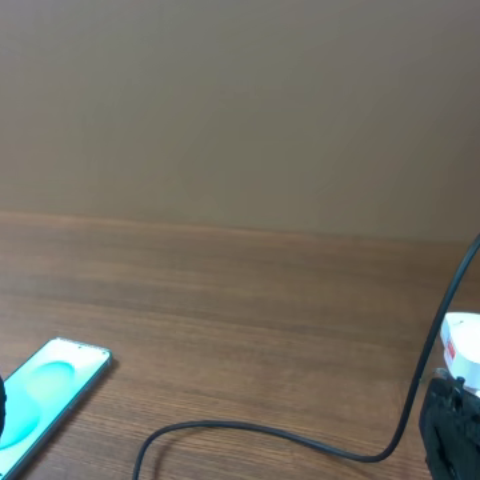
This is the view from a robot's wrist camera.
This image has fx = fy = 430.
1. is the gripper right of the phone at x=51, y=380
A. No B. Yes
B.
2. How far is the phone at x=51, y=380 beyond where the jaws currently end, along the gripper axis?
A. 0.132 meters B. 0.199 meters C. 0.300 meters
B.
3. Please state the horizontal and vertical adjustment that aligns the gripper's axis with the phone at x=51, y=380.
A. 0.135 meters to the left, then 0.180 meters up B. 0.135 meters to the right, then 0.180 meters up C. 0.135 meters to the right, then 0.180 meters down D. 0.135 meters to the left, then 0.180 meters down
D.
